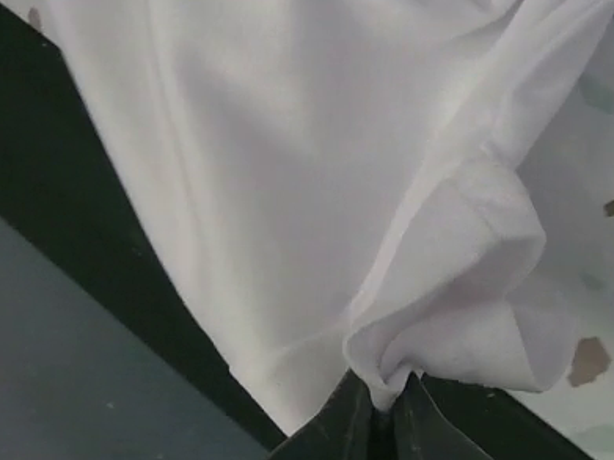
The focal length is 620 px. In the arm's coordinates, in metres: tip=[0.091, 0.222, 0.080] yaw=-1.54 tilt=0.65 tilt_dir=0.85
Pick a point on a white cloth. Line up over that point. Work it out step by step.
White cloth: at (319, 93)
Where the gripper would land: (490, 271)
Gap right in the image ≈ -0.049 m
Gap up in the image ≈ 0.057 m
Image right, in the arm's axes = (cos(yaw), sin(yaw)) = (cos(-1.54), sin(-1.54)) = (0.031, -1.000)
Image up, in the arm's axes = (-sin(yaw), cos(yaw)) = (1.000, 0.031)
Move = gap right × image right + gap up × image up = -0.049 × (0.031, -1.000) + 0.057 × (1.000, 0.031) = (0.055, 0.051) m
Target = tip + move = (0.091, 0.222) + (0.055, 0.051) = (0.146, 0.273) m
Length of the move = √(0.055² + 0.051²) = 0.075 m
Lined up to begin with (within 0.02 m)? 0.075 ≥ 0.02, so no
